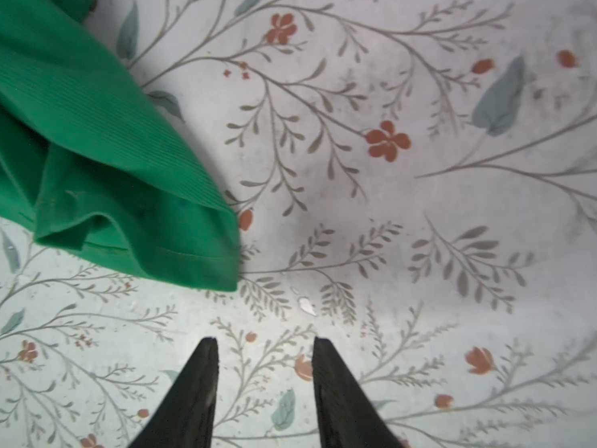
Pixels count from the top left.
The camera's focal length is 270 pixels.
Measured at the fingertips, my distance to the green cloth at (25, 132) is 15.3 centimetres.
